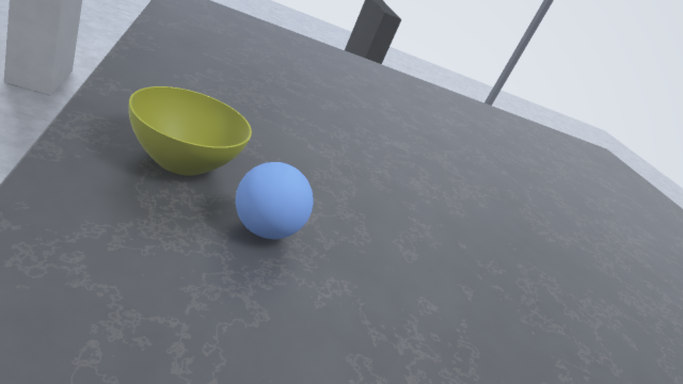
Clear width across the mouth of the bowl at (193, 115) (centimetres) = 9.2
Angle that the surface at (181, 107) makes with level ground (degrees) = 67
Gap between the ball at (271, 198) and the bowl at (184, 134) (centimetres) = 2.4
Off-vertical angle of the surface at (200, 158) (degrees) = 20
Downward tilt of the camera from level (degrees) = 27
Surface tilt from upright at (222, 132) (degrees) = 31
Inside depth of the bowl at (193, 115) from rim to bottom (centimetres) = 4.1
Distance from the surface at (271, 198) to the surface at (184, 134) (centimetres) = 14.1
